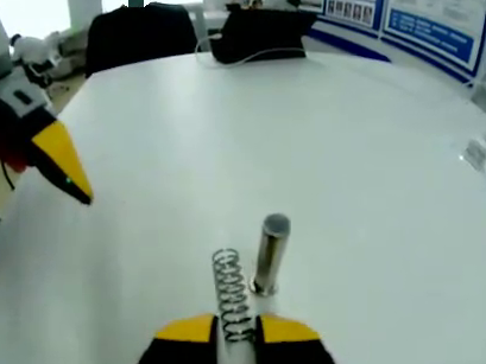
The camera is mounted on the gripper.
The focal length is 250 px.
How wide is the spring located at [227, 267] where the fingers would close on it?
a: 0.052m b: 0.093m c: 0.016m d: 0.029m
c: 0.016m
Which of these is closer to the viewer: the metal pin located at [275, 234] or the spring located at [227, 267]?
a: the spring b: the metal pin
b: the metal pin
